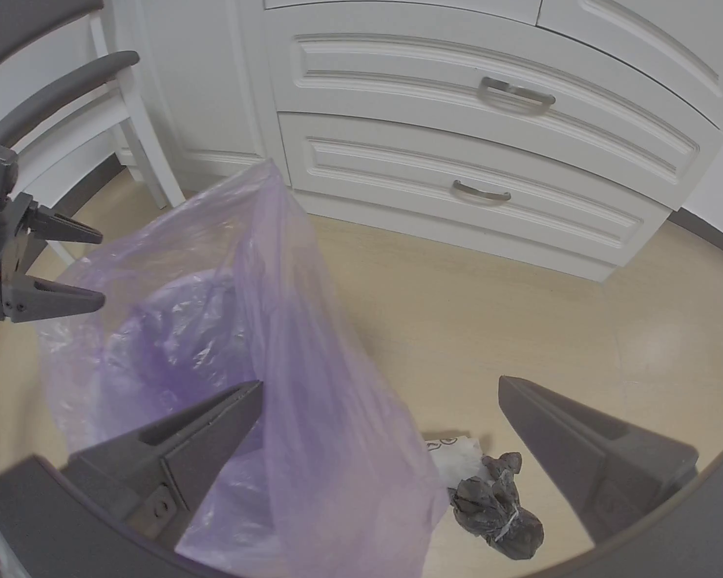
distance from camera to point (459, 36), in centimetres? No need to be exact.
22 centimetres
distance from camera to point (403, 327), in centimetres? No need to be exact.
45 centimetres
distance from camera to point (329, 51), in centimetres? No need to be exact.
28 centimetres
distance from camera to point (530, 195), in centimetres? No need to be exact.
37 centimetres
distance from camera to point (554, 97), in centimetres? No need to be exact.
23 centimetres
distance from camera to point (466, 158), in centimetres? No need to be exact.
37 centimetres
